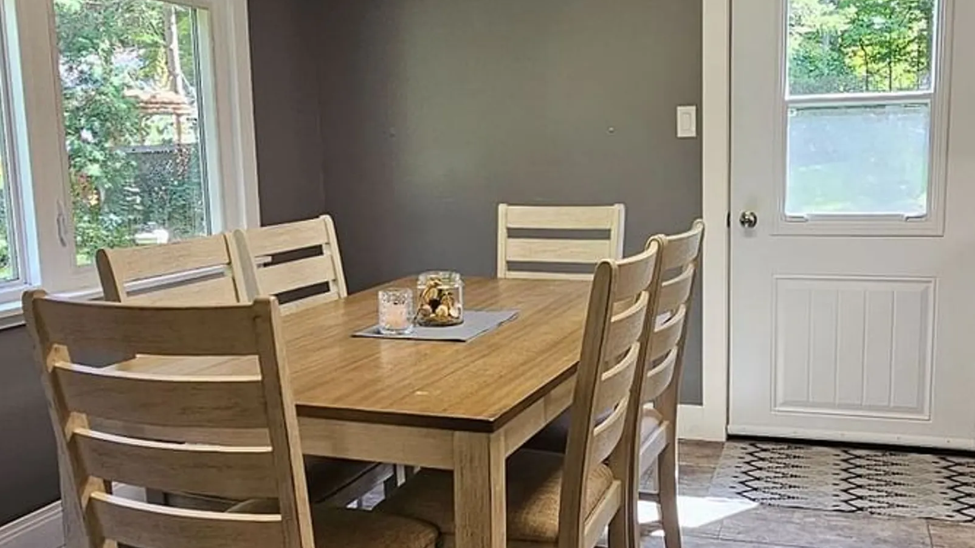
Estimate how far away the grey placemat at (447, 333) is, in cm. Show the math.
Opposite edges: (354, 337), (515, 310)
True size ≈ 37.0 cm
Size in pixels = √((515 - 354)² + (337 - 310)²) = 163 px
Focal length ≈ 920 px
Distance = focal length · true size / size in pixels = 920 · 37.0 / 163 = 208.8 cm
